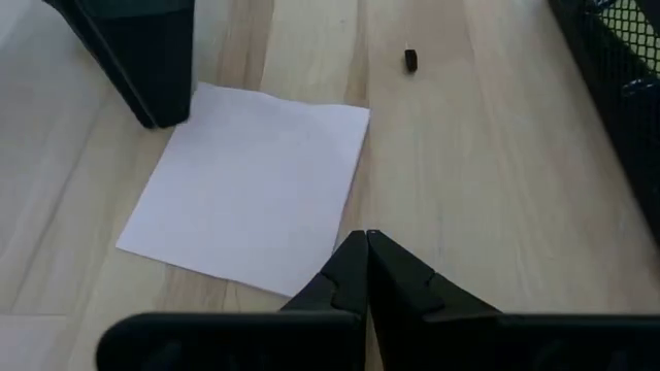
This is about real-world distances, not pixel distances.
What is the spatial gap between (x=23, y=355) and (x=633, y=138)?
0.206 m

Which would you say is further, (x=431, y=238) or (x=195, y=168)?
(x=195, y=168)

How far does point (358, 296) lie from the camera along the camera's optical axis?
6.3 cm

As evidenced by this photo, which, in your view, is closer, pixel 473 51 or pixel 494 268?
pixel 494 268

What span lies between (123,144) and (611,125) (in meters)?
0.181

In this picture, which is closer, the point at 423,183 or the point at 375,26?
the point at 423,183

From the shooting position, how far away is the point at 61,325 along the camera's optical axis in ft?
0.350

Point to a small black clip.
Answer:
(411, 60)

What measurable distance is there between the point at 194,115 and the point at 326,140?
56mm

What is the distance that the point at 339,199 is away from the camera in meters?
0.114

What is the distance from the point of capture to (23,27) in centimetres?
15.9

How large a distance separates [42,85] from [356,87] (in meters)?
0.141

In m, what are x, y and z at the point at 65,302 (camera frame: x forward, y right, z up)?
(0.110, -0.089, -0.039)

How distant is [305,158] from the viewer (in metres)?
0.121

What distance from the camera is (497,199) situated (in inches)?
4.25

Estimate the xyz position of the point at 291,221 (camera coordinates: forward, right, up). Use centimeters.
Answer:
(11.2, -1.4, -1.2)

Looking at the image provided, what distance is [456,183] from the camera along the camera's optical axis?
0.364 feet

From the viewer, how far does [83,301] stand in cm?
11.0
